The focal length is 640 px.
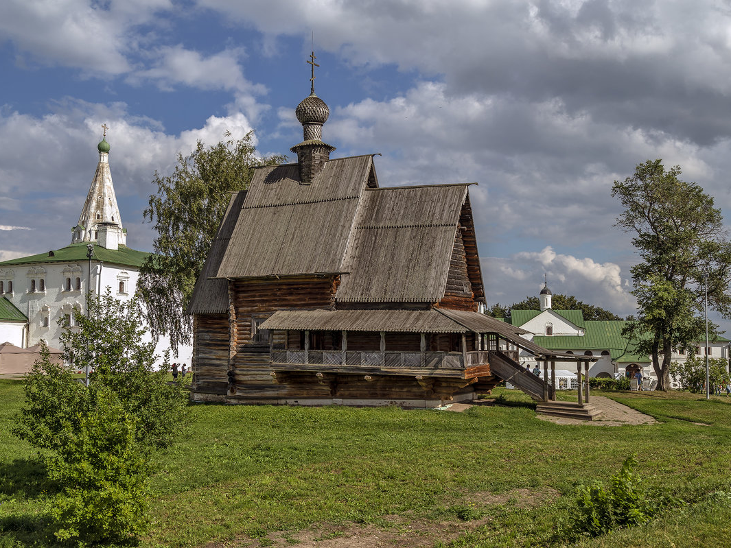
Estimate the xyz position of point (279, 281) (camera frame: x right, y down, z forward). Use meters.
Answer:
(-3.74, 0.33, 27.97)

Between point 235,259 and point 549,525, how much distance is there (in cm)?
2101

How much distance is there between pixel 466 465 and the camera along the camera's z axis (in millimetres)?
14769

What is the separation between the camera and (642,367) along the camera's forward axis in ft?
212

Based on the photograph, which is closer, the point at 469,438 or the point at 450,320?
the point at 469,438

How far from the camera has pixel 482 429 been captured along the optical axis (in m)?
20.8

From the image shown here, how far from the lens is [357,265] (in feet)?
90.0

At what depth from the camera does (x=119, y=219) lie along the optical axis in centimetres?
6845

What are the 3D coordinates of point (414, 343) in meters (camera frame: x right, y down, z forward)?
(1.97, 2.81, 25.90)

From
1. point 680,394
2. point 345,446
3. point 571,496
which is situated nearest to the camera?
point 571,496

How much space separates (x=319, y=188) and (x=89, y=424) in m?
20.9

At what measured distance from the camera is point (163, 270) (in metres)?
40.5

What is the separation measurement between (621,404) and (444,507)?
20726 mm

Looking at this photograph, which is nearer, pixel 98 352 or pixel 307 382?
pixel 98 352

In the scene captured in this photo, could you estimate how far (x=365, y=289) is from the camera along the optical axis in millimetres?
26478

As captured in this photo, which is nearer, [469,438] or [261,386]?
[469,438]

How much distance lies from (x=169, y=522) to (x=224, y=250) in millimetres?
21057

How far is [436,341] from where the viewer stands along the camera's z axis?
2552 centimetres

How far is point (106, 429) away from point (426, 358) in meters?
15.6

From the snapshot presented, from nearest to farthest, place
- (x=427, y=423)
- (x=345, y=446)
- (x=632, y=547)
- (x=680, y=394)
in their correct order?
(x=632, y=547) < (x=345, y=446) < (x=427, y=423) < (x=680, y=394)

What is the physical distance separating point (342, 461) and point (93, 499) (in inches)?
270

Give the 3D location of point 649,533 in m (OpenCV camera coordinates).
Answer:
(3.50, 3.20, 8.03)

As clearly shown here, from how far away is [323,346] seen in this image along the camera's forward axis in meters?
27.4
